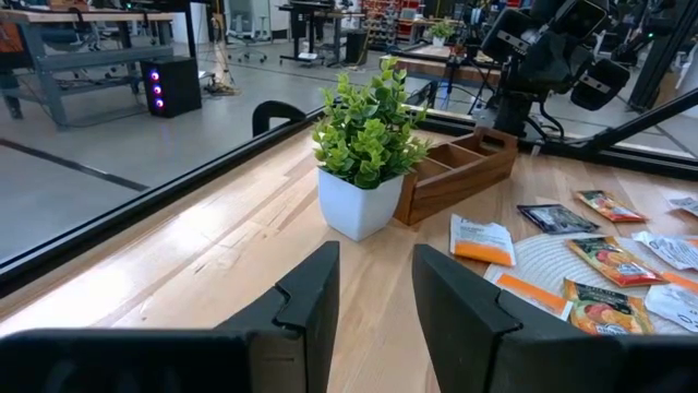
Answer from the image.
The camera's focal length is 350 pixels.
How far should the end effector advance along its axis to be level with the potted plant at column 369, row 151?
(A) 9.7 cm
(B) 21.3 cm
(B)
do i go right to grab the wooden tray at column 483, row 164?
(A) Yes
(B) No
(A)
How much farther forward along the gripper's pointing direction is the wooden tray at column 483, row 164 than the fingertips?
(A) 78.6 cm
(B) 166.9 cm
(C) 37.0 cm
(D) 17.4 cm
(C)
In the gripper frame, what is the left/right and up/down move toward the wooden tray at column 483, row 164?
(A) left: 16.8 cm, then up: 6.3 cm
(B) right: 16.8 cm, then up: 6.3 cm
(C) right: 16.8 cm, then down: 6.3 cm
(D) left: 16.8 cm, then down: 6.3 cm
(C)
